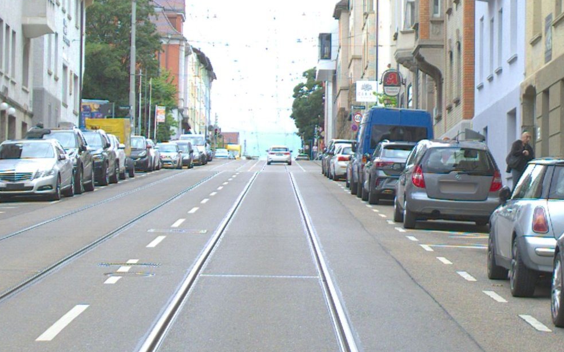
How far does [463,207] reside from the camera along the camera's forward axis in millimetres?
34003

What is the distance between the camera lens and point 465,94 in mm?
65469

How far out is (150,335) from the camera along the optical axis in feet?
49.8

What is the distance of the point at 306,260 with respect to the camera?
24625 millimetres

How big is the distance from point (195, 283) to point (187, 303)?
2.24 metres

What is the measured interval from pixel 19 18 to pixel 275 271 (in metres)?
45.0

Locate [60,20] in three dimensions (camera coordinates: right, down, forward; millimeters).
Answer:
(-8035, -5600, 71192)

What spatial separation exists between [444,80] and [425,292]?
181 feet

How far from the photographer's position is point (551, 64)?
43759 millimetres

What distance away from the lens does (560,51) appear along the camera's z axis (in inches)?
1676

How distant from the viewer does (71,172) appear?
150ft

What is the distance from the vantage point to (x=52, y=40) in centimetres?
7791

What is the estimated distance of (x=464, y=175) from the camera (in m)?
34.1

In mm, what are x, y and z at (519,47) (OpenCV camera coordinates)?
(6166, -3318, 50976)

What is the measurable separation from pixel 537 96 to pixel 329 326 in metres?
30.1

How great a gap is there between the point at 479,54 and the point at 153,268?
129 ft

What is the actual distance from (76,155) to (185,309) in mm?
29763

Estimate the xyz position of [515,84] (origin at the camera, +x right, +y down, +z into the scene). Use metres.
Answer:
(6.06, -2.37, 50.92)
